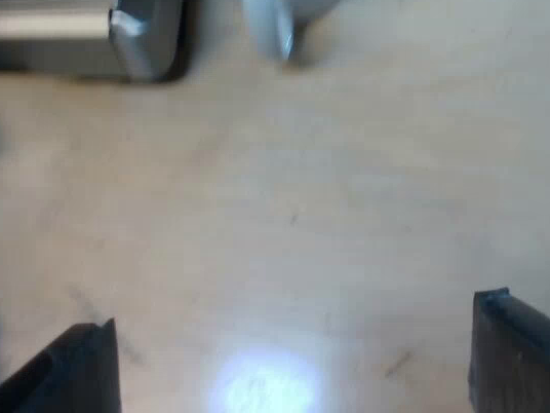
* **depth reading for the spot at 372,169 (centimeters):** 34.7
* **estimated depth of the spot at 70,108 (centimeters):** 39.1
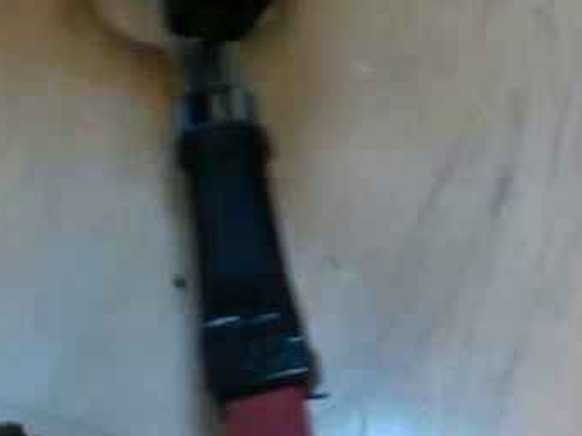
* **depth reading for the spot at 259,351 (centimeters):** 26.1
* **estimated depth of the spot at 41,156 (centimeters):** 31.6
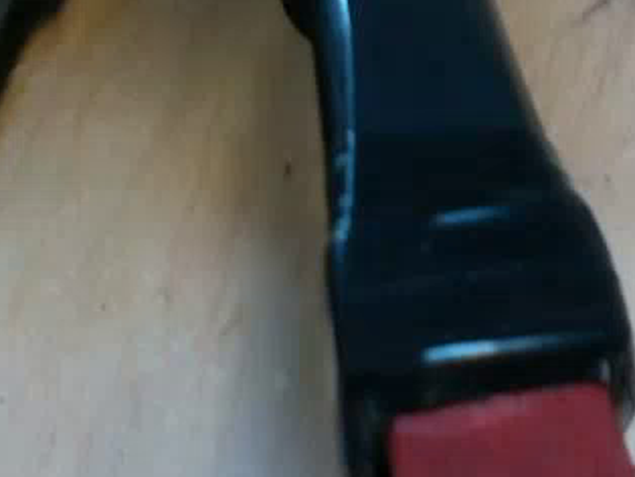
* **depth reading for the spot at 627,89 (centimeters):** 29.1
* **estimated depth of the spot at 460,451 (centimeters):** 9.6
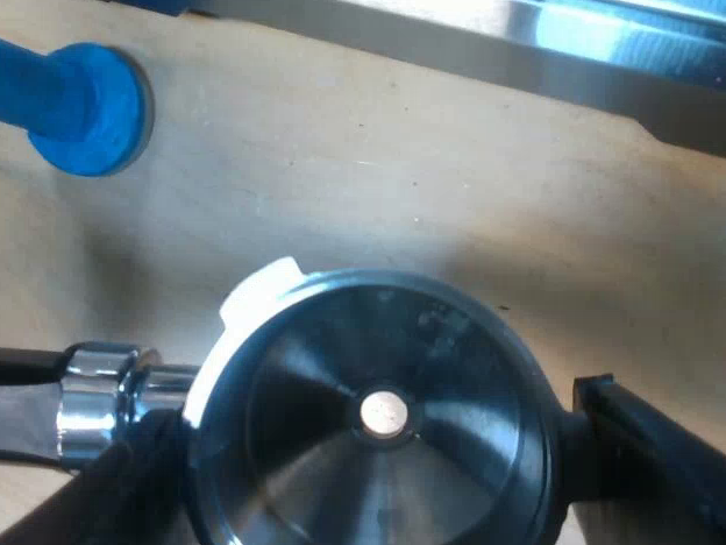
* **depth reading for the spot at 271,377 (centimeters):** 12.3
* **estimated depth of the spot at 509,223 (centimeters):** 24.6
